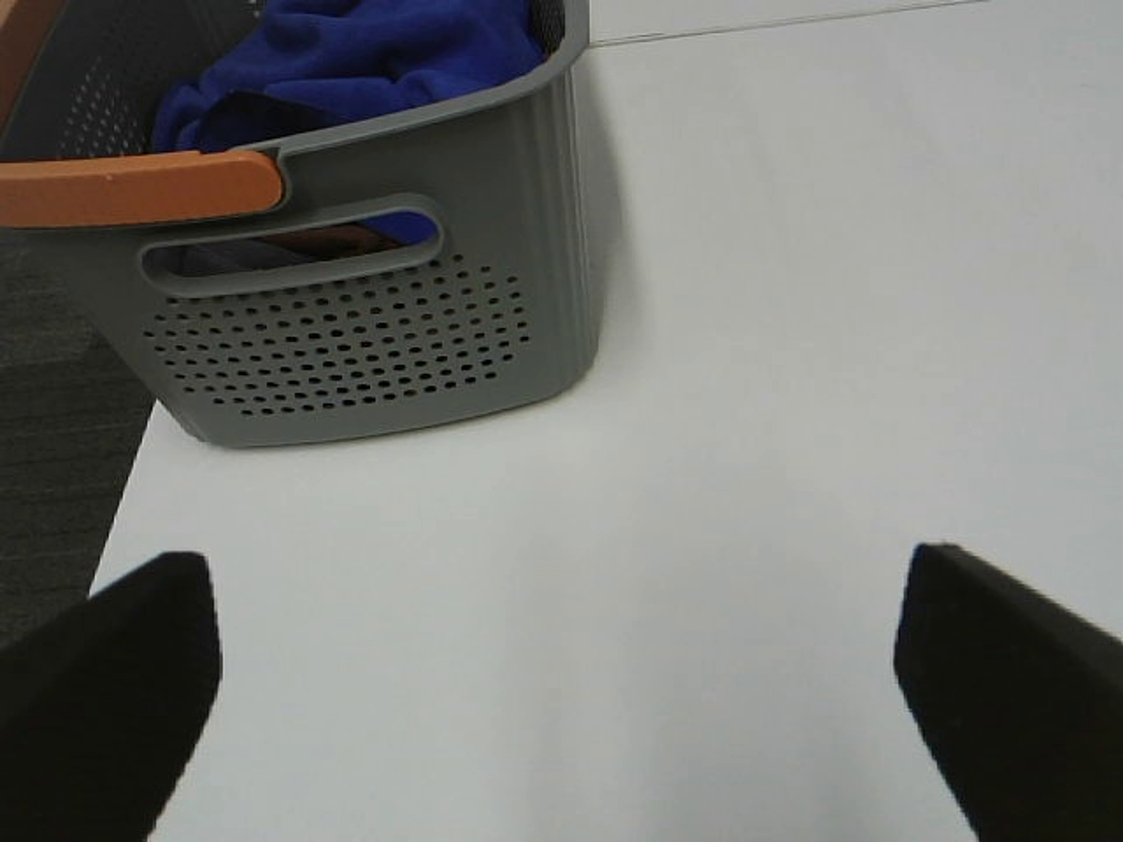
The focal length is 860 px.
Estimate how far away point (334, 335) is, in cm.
38.9
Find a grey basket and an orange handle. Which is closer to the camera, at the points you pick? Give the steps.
Grey basket: at (378, 335), depth ≈ 39.3 cm
Orange handle: at (139, 186), depth ≈ 31.0 cm
Depths: 31.0 < 39.3
Closer to the camera: orange handle
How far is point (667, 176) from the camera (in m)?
0.58
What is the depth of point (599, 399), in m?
0.46
